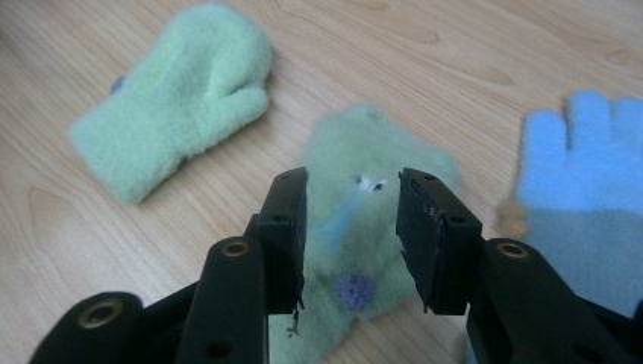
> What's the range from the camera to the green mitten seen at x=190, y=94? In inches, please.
6.6 in
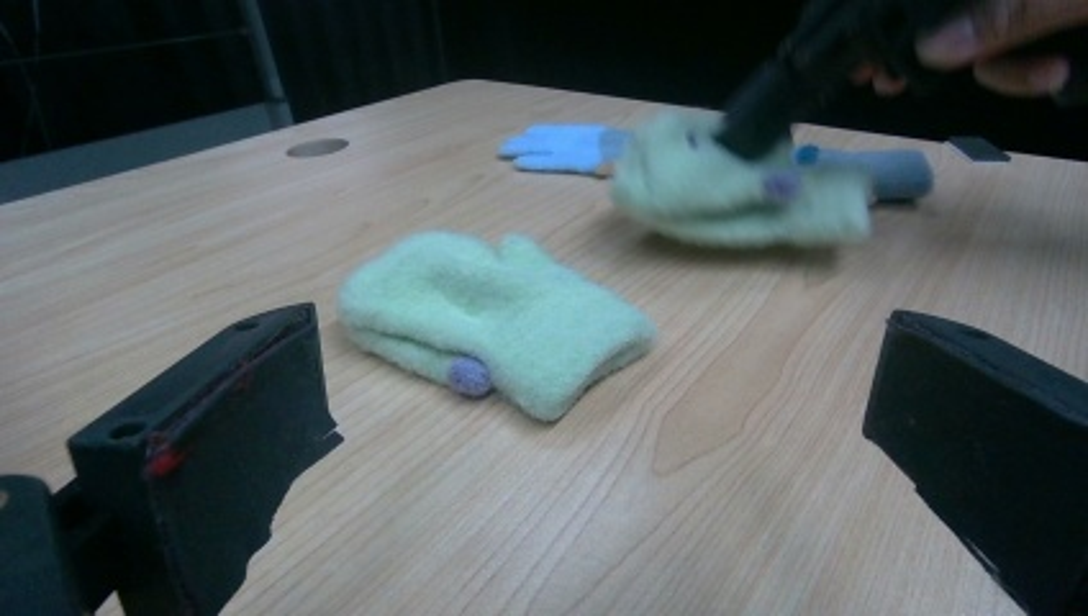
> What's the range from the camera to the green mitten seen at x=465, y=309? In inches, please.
8.3 in
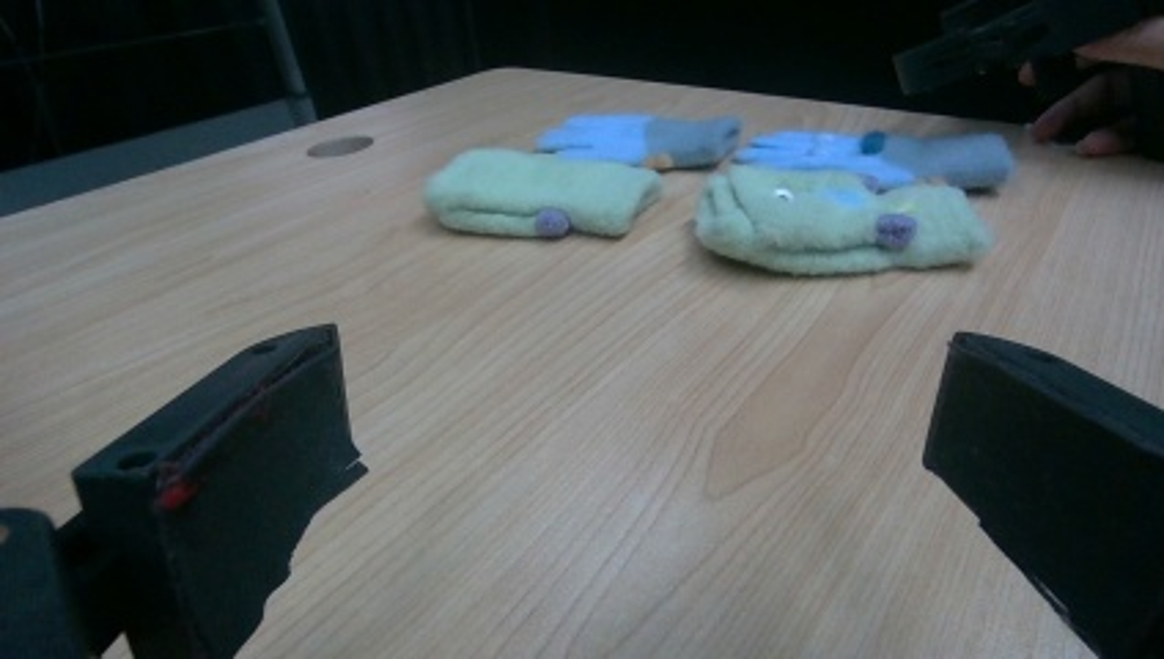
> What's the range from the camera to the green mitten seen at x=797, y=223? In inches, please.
9.5 in
